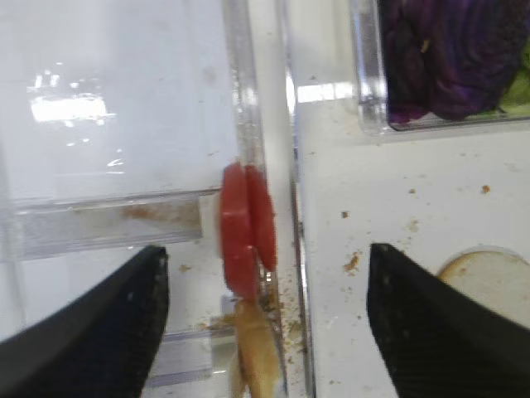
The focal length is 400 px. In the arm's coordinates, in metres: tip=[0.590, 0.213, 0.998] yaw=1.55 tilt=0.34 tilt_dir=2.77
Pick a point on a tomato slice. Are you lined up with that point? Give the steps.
Tomato slice: at (260, 203)
Going straight down, the gripper lands at: (244, 221)
Gap right in the picture ≈ 0.008 m
Gap up in the picture ≈ 0.009 m
Picture right, in the arm's axes = (cos(yaw), sin(yaw)) = (cos(1.55), sin(1.55)) = (0.021, 1.000)
Picture up, in the arm's axes = (-sin(yaw), cos(yaw)) = (-1.000, 0.021)
Move = gap right * picture right + gap up * picture up = 0.008 * (0.021, 1.000) + 0.009 * (-1.000, 0.021) = (-0.009, 0.008) m
New position = tip + move = (0.590, 0.213) + (-0.009, 0.008) = (0.581, 0.221) m
Length of the move = sqrt((-0.009)^2 + 0.008^2) = 0.012 m
Lined up (within 0.02 m)? 0.012 < 0.02, so yes
